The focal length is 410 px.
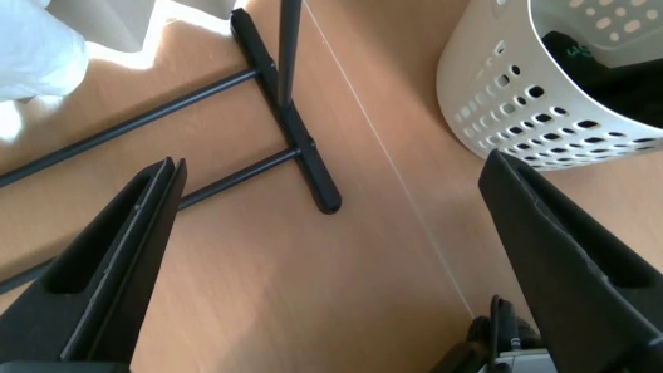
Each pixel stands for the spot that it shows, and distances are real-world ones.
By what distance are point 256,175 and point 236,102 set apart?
0.142m

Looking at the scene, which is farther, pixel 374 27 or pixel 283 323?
pixel 374 27

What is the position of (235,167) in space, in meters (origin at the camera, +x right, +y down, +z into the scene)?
(-0.172, -0.034, 0.723)

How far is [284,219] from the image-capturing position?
71.9cm

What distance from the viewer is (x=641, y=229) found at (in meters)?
0.805

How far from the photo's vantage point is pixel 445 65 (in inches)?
28.77

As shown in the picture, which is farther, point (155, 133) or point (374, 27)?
point (374, 27)

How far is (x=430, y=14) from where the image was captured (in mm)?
830

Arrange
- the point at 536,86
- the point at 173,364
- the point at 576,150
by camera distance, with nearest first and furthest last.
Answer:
the point at 536,86, the point at 576,150, the point at 173,364

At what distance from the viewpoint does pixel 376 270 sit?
0.725 metres

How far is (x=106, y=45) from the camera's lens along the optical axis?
2.218ft

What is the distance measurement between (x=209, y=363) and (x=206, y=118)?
0.419 metres

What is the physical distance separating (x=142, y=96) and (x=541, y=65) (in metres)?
0.627

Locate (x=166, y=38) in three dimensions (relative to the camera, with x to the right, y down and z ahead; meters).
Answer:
(-0.309, -0.277, 0.748)

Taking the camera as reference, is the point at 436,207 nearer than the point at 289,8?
No

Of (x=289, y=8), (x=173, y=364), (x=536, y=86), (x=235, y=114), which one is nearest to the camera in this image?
(x=289, y=8)

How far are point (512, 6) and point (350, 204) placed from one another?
39.4 cm

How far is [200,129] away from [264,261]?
0.261 m

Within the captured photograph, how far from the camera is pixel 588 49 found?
80.0 cm

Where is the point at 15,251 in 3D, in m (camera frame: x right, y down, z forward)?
(-0.527, 0.109, 0.648)

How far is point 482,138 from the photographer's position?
693 millimetres

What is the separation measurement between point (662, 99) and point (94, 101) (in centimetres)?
86.3

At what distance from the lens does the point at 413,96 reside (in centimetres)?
79.3
